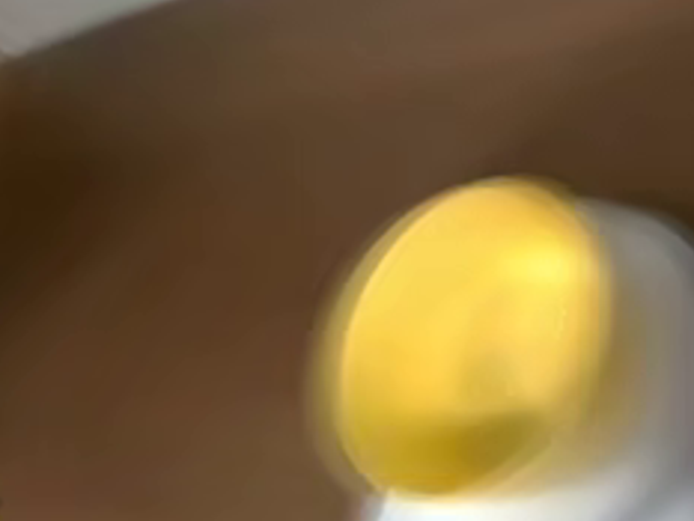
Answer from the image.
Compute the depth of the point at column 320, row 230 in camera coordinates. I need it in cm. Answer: ~56 cm
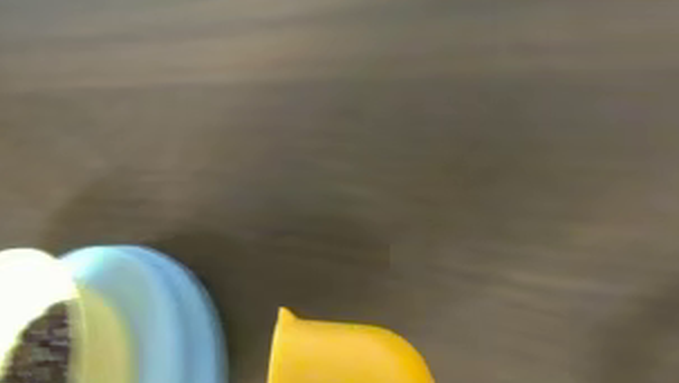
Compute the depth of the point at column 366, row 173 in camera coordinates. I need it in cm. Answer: ~35 cm
